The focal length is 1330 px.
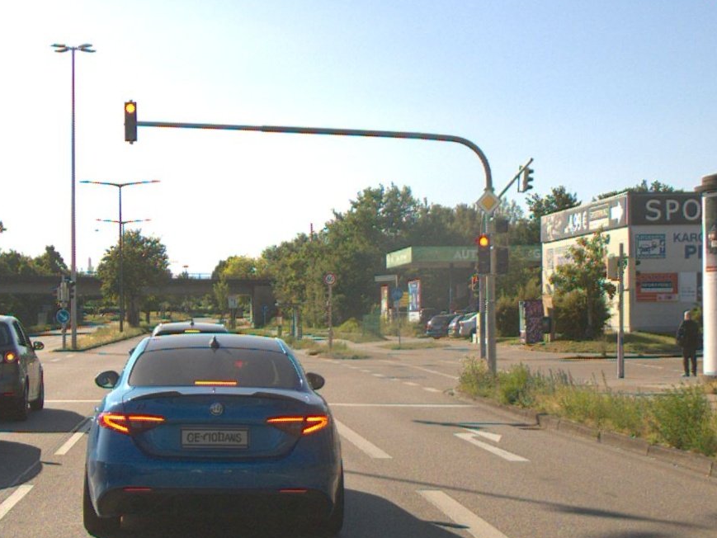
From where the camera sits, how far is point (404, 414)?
907 inches

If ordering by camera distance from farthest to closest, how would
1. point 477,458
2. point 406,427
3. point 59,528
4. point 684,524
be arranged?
1. point 406,427
2. point 477,458
3. point 684,524
4. point 59,528

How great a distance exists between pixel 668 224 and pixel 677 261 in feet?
5.32

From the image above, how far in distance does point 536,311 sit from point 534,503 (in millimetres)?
50043

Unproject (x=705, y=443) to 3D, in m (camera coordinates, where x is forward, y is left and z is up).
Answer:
(15.44, -3.89, -1.88)

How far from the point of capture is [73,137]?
65.0 metres

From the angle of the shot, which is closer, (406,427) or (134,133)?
(406,427)

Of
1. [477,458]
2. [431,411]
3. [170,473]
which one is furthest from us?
[431,411]

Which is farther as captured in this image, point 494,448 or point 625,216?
point 625,216

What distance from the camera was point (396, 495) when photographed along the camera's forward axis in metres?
12.0

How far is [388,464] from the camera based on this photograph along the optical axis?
14.7 meters

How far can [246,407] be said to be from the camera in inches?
352

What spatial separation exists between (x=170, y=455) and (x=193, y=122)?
20923mm

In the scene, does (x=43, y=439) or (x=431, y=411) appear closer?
(x=43, y=439)

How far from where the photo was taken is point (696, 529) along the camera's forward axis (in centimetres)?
1048

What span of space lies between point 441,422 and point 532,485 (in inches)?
325

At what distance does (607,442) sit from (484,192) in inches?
482

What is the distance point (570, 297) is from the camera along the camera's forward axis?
60796 millimetres

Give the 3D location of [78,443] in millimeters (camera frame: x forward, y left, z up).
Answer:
(16428, 3508, -2086)

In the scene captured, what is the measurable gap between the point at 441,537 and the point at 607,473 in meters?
5.22

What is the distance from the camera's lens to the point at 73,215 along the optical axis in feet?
212

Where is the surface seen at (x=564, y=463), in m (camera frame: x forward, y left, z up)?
(15.42, -2.34, -2.11)

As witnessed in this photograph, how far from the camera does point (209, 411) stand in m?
8.92
